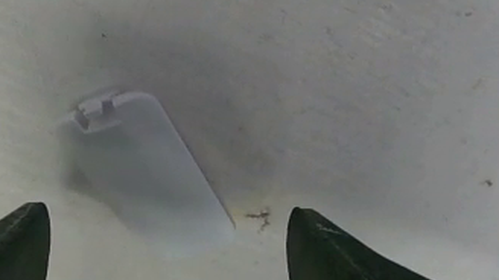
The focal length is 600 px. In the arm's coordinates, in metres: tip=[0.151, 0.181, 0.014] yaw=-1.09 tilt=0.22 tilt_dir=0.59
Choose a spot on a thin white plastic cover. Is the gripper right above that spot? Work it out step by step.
Thin white plastic cover: at (122, 137)
Where the gripper would land: (168, 179)
Gap right in the picture ~ -0.011 m
Gap up in the picture ~ 0.014 m
Picture right, in the arm's axes = (cos(yaw), sin(yaw)) = (cos(-1.09), sin(-1.09)) = (0.462, -0.887)
Picture up, in the arm's axes = (-sin(yaw), cos(yaw)) = (0.887, 0.462)
Move = gap right * picture right + gap up * picture up = -0.011 * (0.462, -0.887) + 0.014 * (0.887, 0.462) = (0.007, 0.016) m
New position = tip + move = (0.151, 0.181) + (0.007, 0.016) = (0.158, 0.197) m
Distance to move = sqrt(0.007**2 + 0.016**2) = 0.017 m
Lined up (within 0.02 m)? 0.017 < 0.02, so yes
